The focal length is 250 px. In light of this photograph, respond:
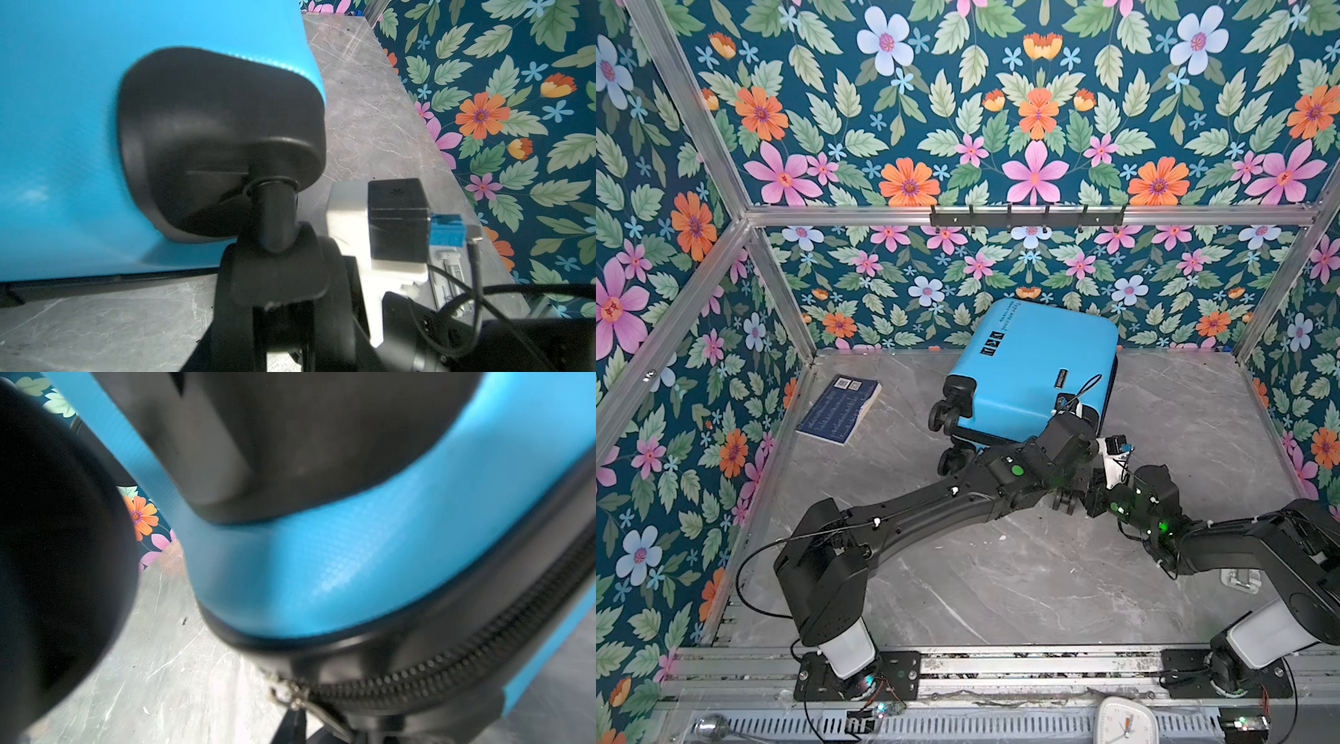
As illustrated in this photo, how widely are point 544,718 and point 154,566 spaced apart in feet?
2.166

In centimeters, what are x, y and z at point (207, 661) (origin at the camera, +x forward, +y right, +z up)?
(29.8, -9.9, -11.0)

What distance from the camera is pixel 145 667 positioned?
35.8cm

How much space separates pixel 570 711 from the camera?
11.1 centimetres

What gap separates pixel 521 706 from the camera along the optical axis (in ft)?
0.405

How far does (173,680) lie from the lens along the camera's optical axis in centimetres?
31.0

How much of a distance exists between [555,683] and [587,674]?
1.6cm

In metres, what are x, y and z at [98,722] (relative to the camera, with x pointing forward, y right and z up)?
(0.341, -0.240, -0.190)

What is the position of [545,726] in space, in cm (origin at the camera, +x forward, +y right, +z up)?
(11.4, 13.0, -8.4)

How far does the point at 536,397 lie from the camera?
0.043 m

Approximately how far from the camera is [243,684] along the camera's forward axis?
0.248 metres

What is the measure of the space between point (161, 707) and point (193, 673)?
0.147 ft

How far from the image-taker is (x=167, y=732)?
265mm

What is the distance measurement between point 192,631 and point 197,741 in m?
0.139

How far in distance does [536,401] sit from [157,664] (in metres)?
0.412

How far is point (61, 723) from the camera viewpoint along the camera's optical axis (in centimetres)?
38.7

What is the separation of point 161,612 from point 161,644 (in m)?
0.075

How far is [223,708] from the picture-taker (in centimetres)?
24.3
